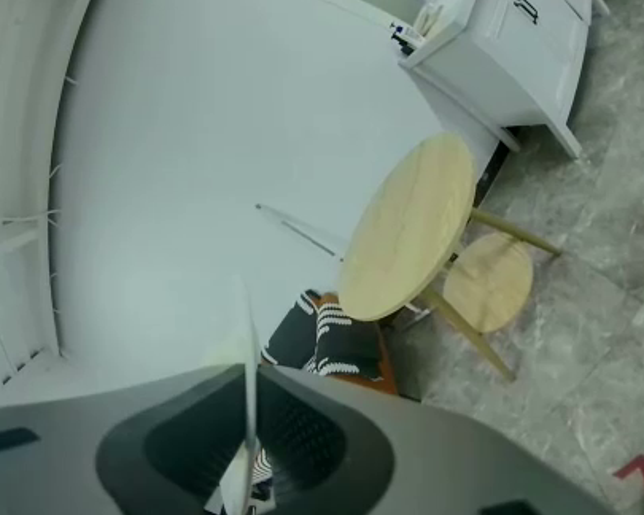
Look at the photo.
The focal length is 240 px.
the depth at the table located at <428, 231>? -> Around 0.53 m.
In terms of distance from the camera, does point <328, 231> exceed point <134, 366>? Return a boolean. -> False
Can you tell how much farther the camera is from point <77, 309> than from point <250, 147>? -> Around 0.39 m.
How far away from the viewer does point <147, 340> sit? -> Around 1.68 m.
